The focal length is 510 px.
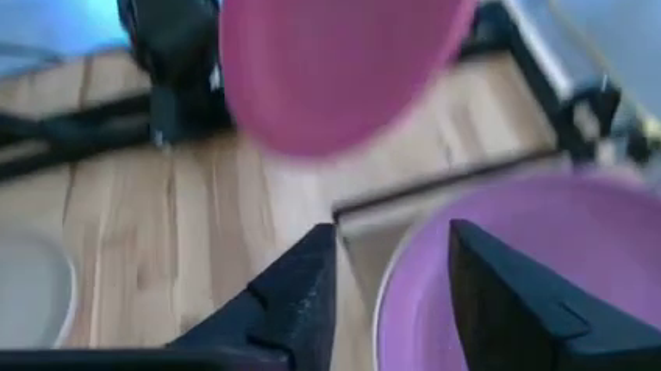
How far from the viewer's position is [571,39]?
66.25 inches

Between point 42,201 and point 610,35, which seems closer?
point 42,201

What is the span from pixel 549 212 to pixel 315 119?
15.2 centimetres

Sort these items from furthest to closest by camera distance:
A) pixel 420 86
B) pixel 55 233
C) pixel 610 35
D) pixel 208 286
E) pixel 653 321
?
1. pixel 610 35
2. pixel 55 233
3. pixel 208 286
4. pixel 653 321
5. pixel 420 86

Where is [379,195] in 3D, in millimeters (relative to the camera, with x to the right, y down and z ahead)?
(51, 10, 518)

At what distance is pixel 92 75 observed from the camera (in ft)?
2.25

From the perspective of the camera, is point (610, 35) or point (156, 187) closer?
point (156, 187)

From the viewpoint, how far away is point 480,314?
85mm

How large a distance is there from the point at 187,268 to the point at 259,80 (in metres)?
0.28

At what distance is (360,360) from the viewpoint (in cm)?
44.0

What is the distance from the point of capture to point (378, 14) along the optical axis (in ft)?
0.77

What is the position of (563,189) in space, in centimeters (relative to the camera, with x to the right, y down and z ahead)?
(14.0, 0.2, 29.9)

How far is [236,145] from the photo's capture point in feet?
1.91

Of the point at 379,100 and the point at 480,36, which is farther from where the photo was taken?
the point at 480,36

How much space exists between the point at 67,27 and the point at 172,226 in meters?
0.42

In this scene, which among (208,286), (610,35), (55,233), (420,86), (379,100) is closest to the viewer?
(420,86)

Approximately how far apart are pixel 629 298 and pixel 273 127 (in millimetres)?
221

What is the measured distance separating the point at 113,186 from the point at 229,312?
0.56m

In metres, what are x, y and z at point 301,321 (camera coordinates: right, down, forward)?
(-0.004, 0.017, 0.065)

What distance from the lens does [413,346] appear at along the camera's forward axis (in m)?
0.27

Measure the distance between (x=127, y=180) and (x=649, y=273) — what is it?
0.51 meters

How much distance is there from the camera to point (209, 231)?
53.0 centimetres

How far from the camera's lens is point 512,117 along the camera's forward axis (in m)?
0.54
